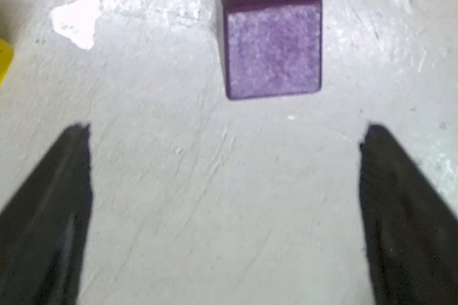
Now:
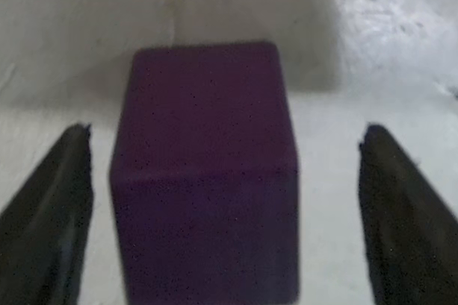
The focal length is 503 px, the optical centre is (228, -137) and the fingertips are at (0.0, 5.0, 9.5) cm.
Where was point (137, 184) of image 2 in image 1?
[237, 15]
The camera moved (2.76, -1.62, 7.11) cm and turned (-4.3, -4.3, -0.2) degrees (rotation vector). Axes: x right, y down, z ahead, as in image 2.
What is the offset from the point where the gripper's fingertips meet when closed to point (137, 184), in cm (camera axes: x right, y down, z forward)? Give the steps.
Match in image 1: (237, 15)
Lens distortion: small
Corrected for the turn = (237, 15) rotated by (4.3, 4.3, 0.2) degrees = (274, -25)
Parallax in y = -25 − 184 = -209 px
Pixels from centre = -25 − (-137) = 112 px
Depth = (focal length × move down − pixels from centre × move ahead) ÷ parallax = (503 × (-1.62) − 112 × 7.11) ÷ (-209) = (-814.86 − 796.32) ÷ (-209) = -1611.18 ÷ (-209) = 7.7 cm
Right of the camera ≈ -1.4 cm
Down from the camera ≈ 4.6 cm
From the fingertips = (right, down, depth) − fingertips = (-1.4, 4.6, 7.7) − (0.0, 5.0, 9.5) = (-1.4, -0.4, -1.8) cm
Is that point where the fingertips would close? maybe
